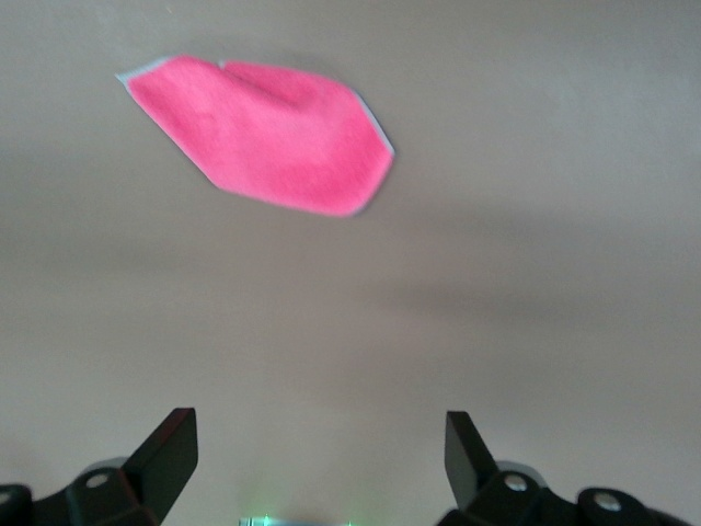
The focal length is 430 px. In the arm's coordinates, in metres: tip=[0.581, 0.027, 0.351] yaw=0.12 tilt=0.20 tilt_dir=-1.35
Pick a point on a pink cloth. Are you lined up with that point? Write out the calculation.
Pink cloth: pixel (278, 136)
Where the gripper would land: (334, 221)
Offset right in the image ≈ -0.059 m
Offset up in the image ≈ 0.098 m
Image right, in the arm's axes = (cos(yaw), sin(yaw)) = (cos(0.12), sin(0.12)) = (0.993, 0.120)
Image up, in the arm's axes = (-sin(yaw), cos(yaw)) = (-0.120, 0.993)
Move = offset right × image right + offset up × image up = -0.059 × (0.993, 0.120) + 0.098 × (-0.120, 0.993) = (-0.070, 0.090) m
Target = tip + move = (0.581, 0.027) + (-0.070, 0.090) = (0.511, 0.117) m
Distance to move = √((-0.070)² + 0.090²) = 0.114 m
Lined up (within 0.02 m)? 0.114 ≥ 0.02, so no
